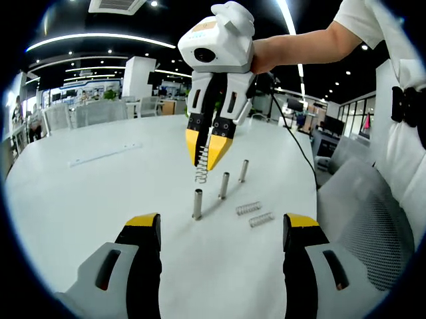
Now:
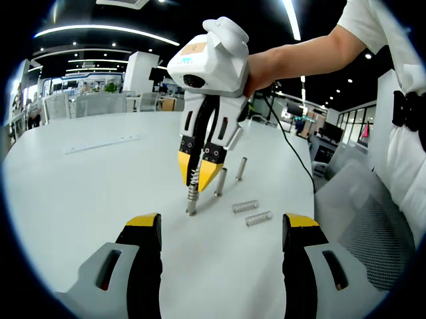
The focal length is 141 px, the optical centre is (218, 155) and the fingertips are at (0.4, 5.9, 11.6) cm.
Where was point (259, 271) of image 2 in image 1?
[261, 271]
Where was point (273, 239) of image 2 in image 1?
[275, 240]
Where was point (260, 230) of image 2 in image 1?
[263, 231]
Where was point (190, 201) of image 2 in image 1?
[194, 207]
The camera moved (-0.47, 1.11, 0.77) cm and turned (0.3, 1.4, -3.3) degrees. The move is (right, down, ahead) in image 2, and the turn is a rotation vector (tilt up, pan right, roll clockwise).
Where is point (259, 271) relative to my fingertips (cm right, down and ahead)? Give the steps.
Match in image 1: (261, 271)
Lens distortion: too large to triangulate
Depth by eye ≈ 13.1 cm
Right of the camera ≈ 5.3 cm
Down from the camera ≈ 15.0 cm
From the fingertips = (right, down, depth) - fingertips = (5.3, 15.0, 13.1) - (0.4, 5.9, 11.6) = (4.9, 9.1, 1.5) cm
Between the fingers? no
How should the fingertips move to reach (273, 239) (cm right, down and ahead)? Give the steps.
Match in image 1: (275, 240)
Lens distortion: too large to triangulate
Depth by eye ≈ 18.5 cm
Right of the camera ≈ 8.9 cm
Down from the camera ≈ 13.5 cm
From the fingertips = (right, down, depth) - fingertips = (8.9, 13.5, 18.5) - (0.4, 5.9, 11.6) = (8.5, 7.6, 6.9) cm
Between the fingers? no
